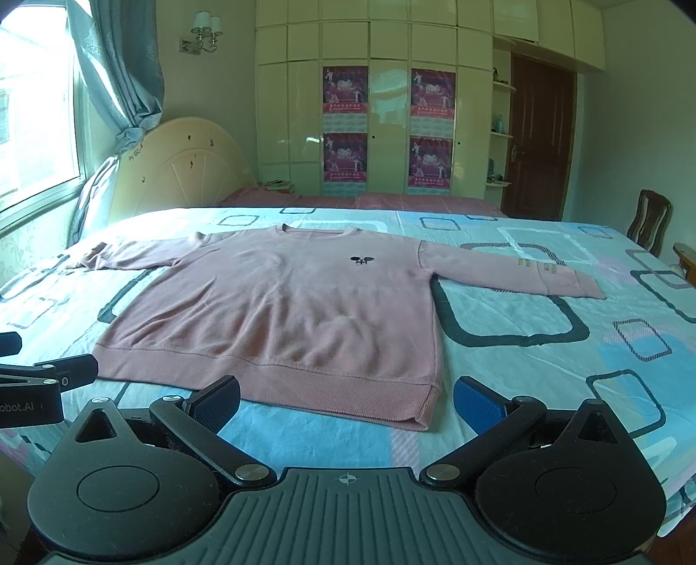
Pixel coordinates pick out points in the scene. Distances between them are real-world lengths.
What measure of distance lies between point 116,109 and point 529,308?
5.158 ft

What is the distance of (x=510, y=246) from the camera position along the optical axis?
72.9 cm

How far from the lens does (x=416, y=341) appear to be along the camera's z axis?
1.326ft

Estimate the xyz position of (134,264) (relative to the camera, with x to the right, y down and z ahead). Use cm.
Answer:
(-47.7, -7.9, 60.7)

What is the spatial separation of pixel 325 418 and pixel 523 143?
11.886 ft

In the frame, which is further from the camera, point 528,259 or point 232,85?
point 232,85

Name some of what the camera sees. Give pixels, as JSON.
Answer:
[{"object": "wooden chair", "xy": [650, 221]}]

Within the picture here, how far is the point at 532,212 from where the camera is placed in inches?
125.61

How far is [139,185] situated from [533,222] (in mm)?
1608

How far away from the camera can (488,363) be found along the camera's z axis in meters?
0.373

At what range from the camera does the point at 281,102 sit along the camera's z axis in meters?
2.455

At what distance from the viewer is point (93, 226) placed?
95.4 cm

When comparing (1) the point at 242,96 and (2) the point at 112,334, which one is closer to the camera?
(2) the point at 112,334

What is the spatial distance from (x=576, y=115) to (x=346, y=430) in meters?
4.045

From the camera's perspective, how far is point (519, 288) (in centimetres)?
53.9

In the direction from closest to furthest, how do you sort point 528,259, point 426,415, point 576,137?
point 426,415 → point 528,259 → point 576,137

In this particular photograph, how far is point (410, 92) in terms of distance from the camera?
7.660 feet

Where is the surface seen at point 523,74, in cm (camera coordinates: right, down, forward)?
(182.5, -236.6, 241.3)
